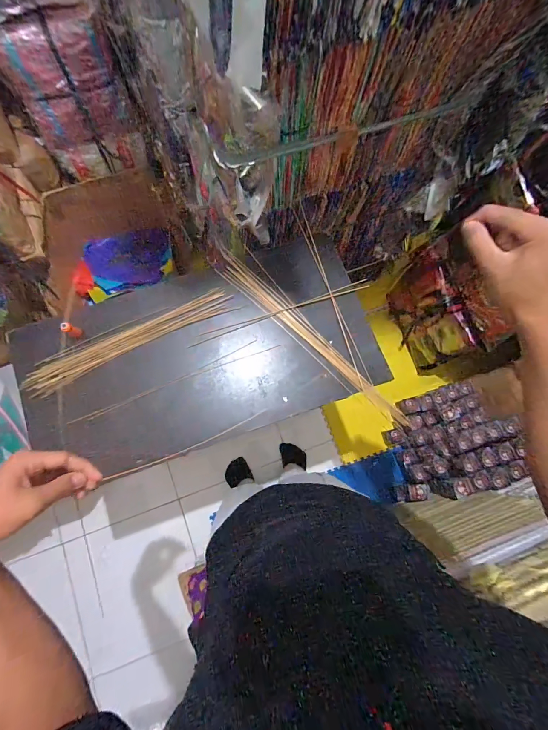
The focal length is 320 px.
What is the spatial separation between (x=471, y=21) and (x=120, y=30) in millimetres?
1096

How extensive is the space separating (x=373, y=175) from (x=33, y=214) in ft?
4.041

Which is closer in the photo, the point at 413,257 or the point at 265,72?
the point at 265,72

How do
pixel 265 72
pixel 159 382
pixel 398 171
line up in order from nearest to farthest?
1. pixel 265 72
2. pixel 159 382
3. pixel 398 171

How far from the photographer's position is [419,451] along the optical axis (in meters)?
1.331

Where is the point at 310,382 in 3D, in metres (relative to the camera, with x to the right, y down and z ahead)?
(0.079, 0.040, 0.731)

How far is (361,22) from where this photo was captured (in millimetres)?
512

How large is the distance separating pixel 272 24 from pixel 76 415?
30.77 inches

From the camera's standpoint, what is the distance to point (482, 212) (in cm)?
39.3

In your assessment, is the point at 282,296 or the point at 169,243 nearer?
the point at 282,296

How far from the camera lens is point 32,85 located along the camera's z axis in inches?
40.95

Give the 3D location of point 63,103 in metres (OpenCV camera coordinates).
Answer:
(-0.761, -0.937, 1.117)

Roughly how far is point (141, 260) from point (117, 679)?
1623 millimetres

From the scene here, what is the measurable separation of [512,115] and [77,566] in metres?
1.983

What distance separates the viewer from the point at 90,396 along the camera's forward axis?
0.711 m

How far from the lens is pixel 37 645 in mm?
300

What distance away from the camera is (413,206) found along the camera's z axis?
3.465 feet

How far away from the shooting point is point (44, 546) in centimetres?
118.2

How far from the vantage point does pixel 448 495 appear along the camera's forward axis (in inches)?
48.09

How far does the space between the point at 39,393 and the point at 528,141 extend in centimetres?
126.3

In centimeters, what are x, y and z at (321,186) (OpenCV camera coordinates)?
(11.9, -46.2, 85.5)

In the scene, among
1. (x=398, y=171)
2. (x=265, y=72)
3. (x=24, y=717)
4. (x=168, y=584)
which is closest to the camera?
(x=24, y=717)
